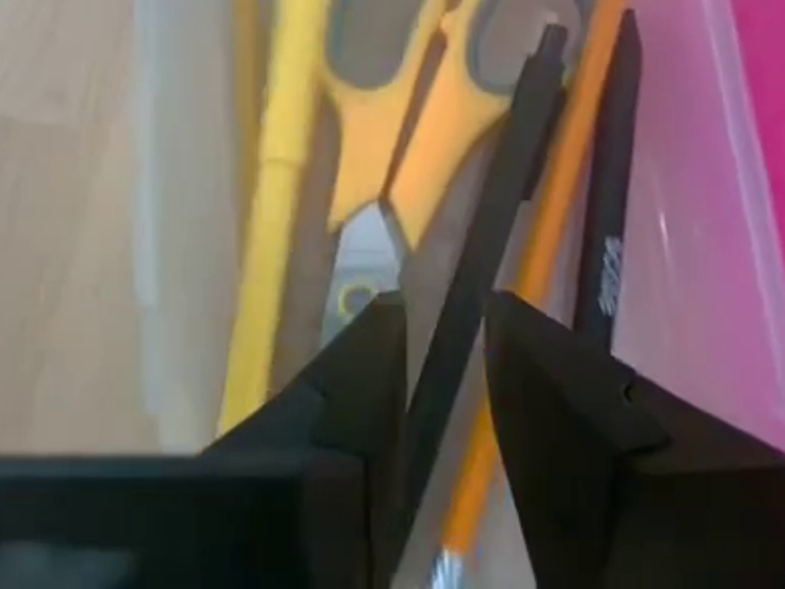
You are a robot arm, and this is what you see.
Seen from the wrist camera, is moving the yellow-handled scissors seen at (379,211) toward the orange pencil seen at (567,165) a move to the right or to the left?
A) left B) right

B

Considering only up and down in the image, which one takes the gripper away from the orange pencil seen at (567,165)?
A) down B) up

A

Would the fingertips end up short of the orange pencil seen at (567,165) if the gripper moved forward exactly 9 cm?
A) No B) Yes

A

